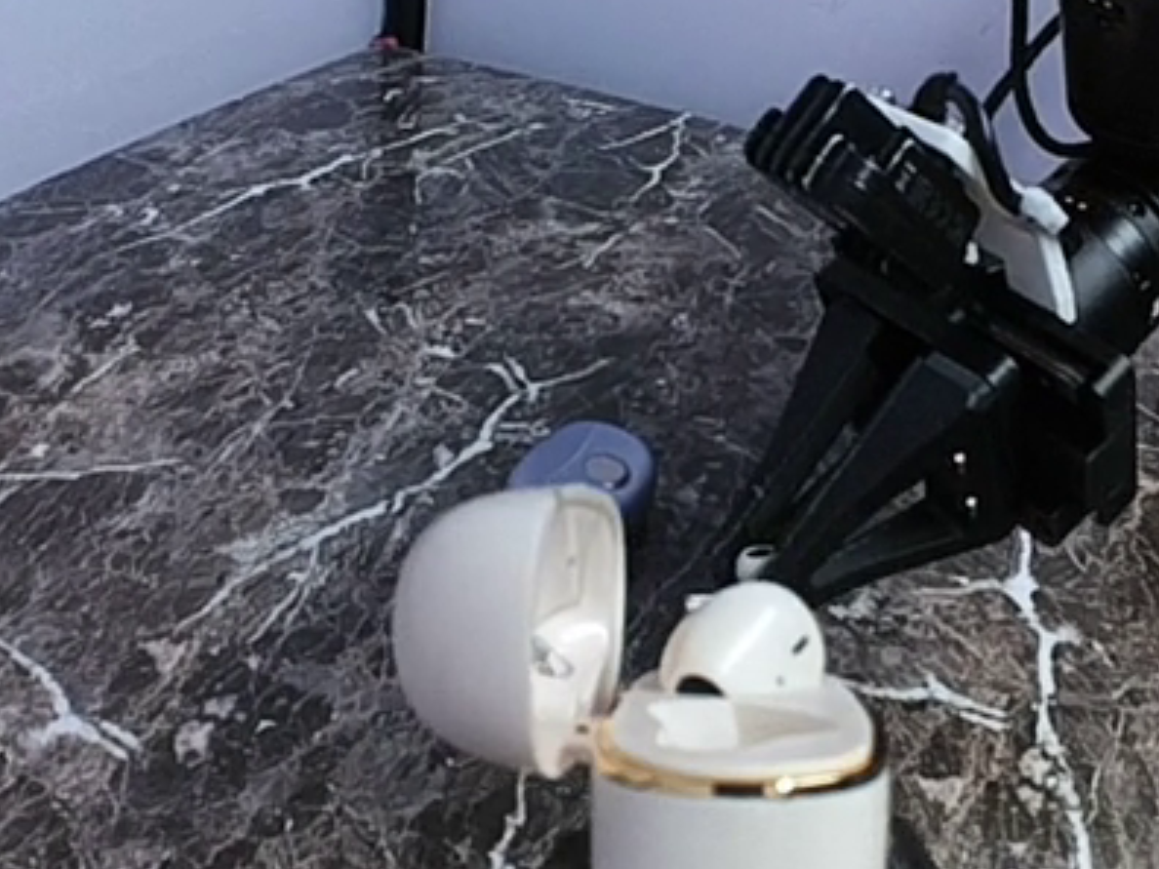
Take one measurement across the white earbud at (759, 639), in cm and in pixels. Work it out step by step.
True size ≈ 1.4 cm
Opposite edges: (668, 639), (820, 639)
Size in pixels = 820 − 668 = 152 px
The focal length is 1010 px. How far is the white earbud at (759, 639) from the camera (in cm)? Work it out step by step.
Depth = focal length × true size ÷ size in pixels = 1010 × 1.4 ÷ 152 = 9.3 cm
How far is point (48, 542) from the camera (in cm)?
29.6
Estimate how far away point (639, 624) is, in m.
0.32
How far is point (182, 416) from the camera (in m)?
0.37
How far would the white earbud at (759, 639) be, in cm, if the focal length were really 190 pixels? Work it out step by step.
Depth = focal length × true size ÷ size in pixels = 190 × 1.4 ÷ 152 = 1.8 cm
